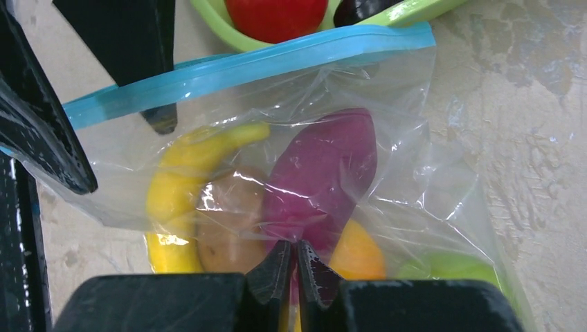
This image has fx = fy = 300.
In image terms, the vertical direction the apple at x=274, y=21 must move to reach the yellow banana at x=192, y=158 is down.
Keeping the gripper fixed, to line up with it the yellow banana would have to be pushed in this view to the right.
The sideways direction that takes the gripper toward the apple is left.
